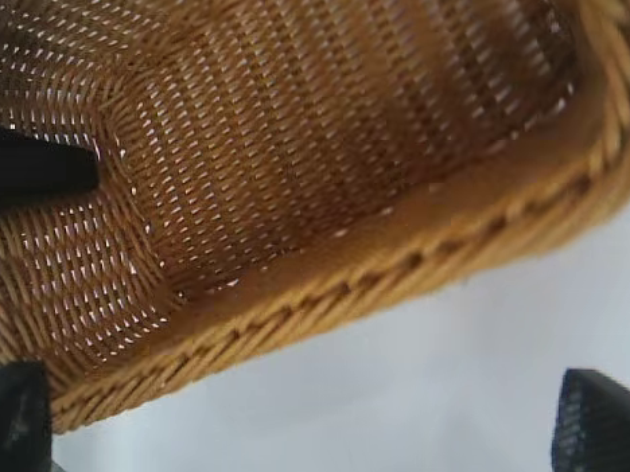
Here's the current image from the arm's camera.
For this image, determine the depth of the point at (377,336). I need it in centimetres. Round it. 35 centimetres.
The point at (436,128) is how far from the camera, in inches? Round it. 12 inches.
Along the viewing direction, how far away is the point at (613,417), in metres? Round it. 0.10 metres.
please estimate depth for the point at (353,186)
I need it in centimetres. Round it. 34 centimetres.
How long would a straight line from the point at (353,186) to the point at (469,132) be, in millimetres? 64 millimetres.
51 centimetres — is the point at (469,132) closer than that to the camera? Yes.
